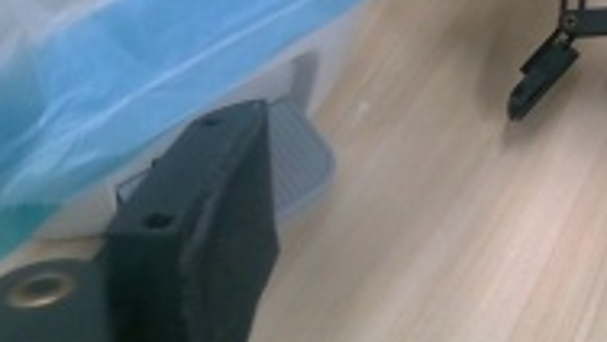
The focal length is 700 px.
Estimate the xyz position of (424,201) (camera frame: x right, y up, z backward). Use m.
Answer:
(0.049, -0.012, -0.280)

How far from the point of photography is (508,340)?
25.8 centimetres

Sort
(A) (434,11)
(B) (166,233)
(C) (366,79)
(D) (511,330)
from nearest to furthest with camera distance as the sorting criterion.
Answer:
(B) (166,233)
(D) (511,330)
(C) (366,79)
(A) (434,11)

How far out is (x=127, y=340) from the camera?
7.7 centimetres

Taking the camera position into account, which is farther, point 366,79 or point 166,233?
point 366,79

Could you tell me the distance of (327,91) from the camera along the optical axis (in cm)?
29.0

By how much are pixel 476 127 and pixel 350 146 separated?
5.7cm

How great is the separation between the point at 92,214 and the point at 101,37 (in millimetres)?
147

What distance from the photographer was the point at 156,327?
7.6cm

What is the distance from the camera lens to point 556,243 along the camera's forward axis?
0.912 feet

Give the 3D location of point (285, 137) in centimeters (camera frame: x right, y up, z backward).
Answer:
(-0.5, 1.2, -24.8)

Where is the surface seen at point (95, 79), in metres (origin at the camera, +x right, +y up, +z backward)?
(-0.031, 0.014, -0.109)

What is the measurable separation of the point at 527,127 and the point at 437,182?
5.3 cm

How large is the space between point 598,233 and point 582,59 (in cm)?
9.1

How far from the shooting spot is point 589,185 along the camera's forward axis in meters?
0.292

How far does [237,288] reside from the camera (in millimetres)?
88

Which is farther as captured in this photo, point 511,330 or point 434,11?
point 434,11

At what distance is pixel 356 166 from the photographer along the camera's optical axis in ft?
0.933

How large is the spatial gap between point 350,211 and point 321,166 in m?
0.037

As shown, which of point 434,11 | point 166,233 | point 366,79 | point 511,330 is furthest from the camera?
point 434,11

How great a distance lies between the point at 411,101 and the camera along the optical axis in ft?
0.986

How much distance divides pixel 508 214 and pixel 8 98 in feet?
0.724
